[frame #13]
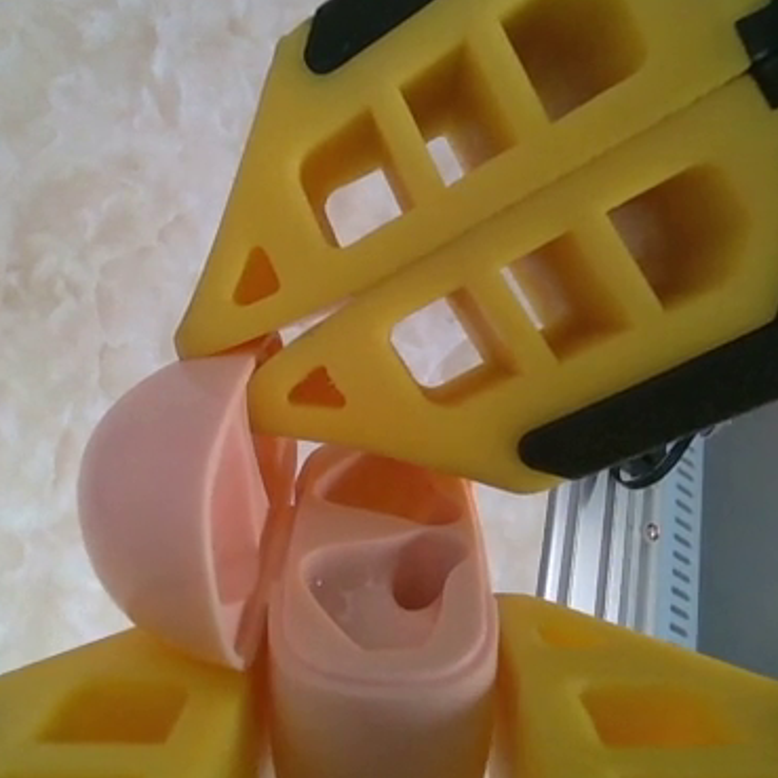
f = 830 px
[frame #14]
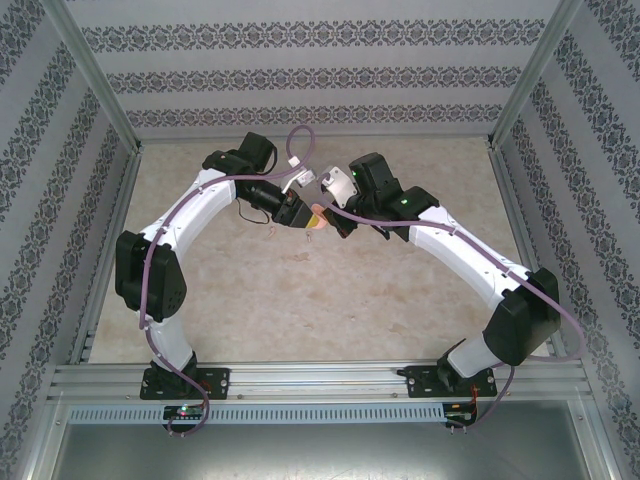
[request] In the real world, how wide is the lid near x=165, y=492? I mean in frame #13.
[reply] 18 millimetres
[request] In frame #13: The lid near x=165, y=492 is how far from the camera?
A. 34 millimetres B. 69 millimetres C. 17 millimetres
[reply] B
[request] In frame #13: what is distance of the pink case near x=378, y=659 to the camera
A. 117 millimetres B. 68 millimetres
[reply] B
